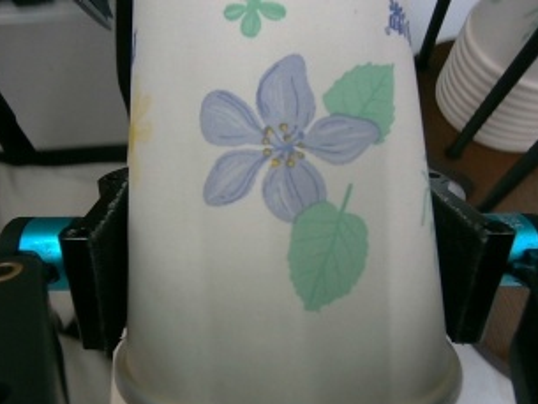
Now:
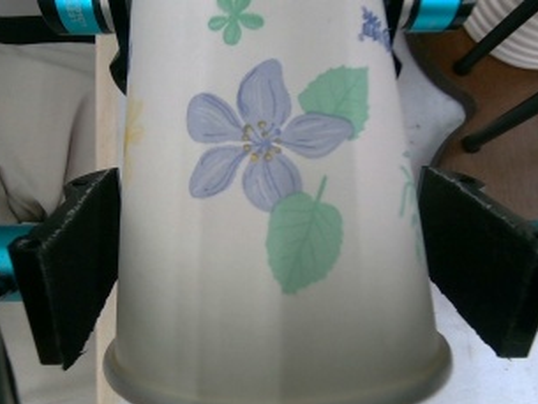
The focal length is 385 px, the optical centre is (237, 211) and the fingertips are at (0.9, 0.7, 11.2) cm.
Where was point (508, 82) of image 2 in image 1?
[497, 163]
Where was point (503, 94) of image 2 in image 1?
[495, 173]
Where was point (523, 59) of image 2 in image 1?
[504, 142]
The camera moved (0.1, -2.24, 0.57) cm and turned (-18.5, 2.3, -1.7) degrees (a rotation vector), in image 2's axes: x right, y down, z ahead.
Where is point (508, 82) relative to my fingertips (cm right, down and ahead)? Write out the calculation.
In image 1: (497, 163)
Lens distortion: small
Without the rotation = (497, 163) rotated by (18.5, -2.3, 1.7) degrees = (501, 38)
Parallax in y = 38 - 82 = -44 px
Pixels from centre = 38 - 211 = -173 px
Depth = (focal length * move down - pixels from centre * move ahead) / parallax = (385 * (-2.24) - (-173) * 0.57) / (-44) = (-862.4 - (-98.61)) / (-44) = -763.79 / (-44) = 17.4 cm
Right of the camera ~ 12.4 cm
Down from the camera ~ -5.9 cm
From the fingertips = (right, down, depth) - fingertips = (12.4, -5.9, 17.4) - (0.9, 0.7, 11.2) = (11.5, -6.6, 6.2) cm
Between the fingers? no
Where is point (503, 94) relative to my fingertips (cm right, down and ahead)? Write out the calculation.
In image 1: (495, 173)
Lens distortion: small
Without the rotation = (495, 173) rotated by (18.5, -2.3, 1.7) degrees = (497, 50)
Parallax in y = 50 - 94 = -44 px
Pixels from centre = 50 - 211 = -161 px
Depth = (focal length * move down - pixels from centre * move ahead) / parallax = (385 * (-2.24) - (-161) * 0.57) / (-44) = (-862.4 - (-91.77)) / (-44) = -770.63 / (-44) = 17.5 cm
Right of the camera = (x - centre x) * depth / focal length = (503 - 237) * 17.5 / 385 = 12.1 cm
Down from the camera = (y - centre y) * depth / focal length = (94 - 211) * 17.5 / 385 = -5.3 cm
From the fingertips = (right, down, depth) - fingertips = (12.1, -5.3, 17.5) - (0.9, 0.7, 11.2) = (11.2, -6.0, 6.3) cm
Between the fingers? no
